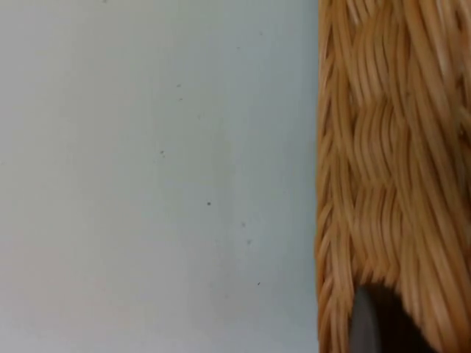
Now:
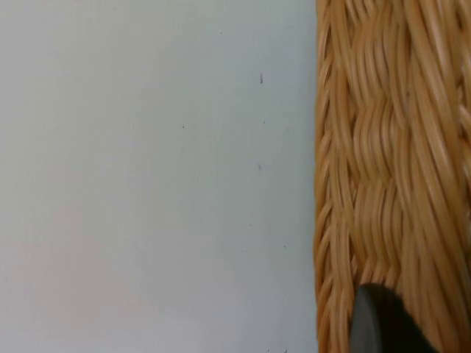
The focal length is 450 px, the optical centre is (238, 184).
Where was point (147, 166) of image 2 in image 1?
out of view
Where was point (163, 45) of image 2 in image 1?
out of view
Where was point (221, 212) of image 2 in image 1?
out of view
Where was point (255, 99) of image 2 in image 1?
out of view
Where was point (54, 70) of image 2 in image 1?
out of view
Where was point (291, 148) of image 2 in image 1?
out of view
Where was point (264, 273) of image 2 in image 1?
out of view
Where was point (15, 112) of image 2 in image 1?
out of view
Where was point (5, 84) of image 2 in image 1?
out of view
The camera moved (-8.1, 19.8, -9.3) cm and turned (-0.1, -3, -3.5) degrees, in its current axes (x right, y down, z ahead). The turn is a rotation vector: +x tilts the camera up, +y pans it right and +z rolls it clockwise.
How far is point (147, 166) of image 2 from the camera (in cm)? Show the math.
Match in image 1: out of view, so can't triangulate
Estimated depth ≈ 25.8 cm
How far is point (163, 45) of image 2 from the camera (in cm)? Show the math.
Match in image 1: out of view, so can't triangulate
Estimated depth ≈ 26.8 cm
